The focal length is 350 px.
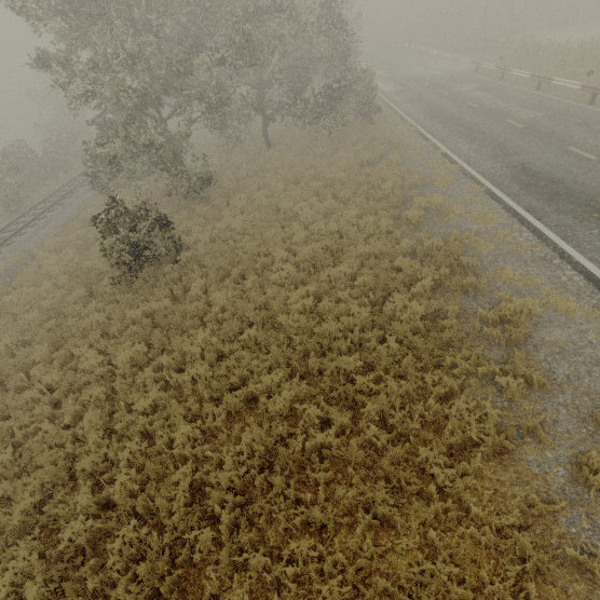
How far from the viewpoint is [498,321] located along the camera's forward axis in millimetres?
7789

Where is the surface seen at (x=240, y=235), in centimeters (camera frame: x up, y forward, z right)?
(251, 1360, -239)

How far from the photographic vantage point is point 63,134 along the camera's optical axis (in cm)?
3026

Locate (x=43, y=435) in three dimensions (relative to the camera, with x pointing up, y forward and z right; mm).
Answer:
(-3120, 7568, -5900)

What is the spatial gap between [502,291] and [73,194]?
81.5 feet

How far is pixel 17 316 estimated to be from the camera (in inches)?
459

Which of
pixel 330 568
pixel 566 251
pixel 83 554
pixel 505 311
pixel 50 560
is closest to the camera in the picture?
pixel 330 568

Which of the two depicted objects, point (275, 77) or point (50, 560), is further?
point (275, 77)

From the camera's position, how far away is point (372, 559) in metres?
5.02

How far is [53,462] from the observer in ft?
22.6

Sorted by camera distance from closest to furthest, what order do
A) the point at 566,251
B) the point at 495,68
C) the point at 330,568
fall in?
1. the point at 330,568
2. the point at 566,251
3. the point at 495,68

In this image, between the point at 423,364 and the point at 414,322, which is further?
the point at 414,322

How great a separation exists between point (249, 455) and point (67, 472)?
3981 millimetres

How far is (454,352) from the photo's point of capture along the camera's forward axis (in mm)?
7519

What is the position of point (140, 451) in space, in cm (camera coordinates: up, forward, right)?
(-322, 705, -338)

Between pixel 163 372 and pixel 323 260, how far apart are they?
582cm

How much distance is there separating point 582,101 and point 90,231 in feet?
85.0

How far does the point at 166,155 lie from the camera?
557 inches

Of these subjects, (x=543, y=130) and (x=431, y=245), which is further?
(x=543, y=130)

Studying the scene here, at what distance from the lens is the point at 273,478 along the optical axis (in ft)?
19.1

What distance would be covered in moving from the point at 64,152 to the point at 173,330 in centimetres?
2767

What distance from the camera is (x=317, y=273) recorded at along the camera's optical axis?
10.7m
